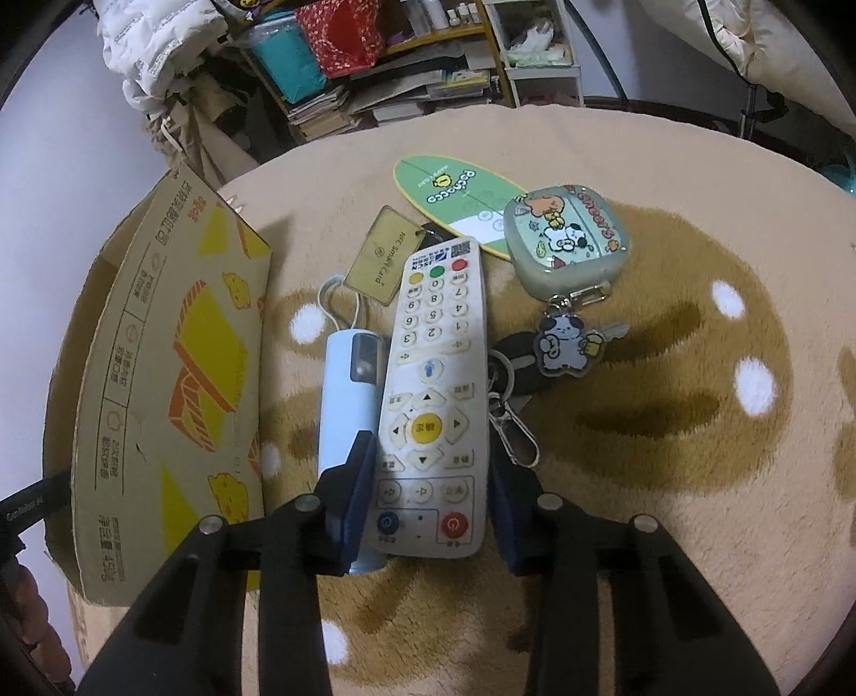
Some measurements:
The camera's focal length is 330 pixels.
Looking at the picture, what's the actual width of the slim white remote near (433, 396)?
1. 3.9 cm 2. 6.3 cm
1
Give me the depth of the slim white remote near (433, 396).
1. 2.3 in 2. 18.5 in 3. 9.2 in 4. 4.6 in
4
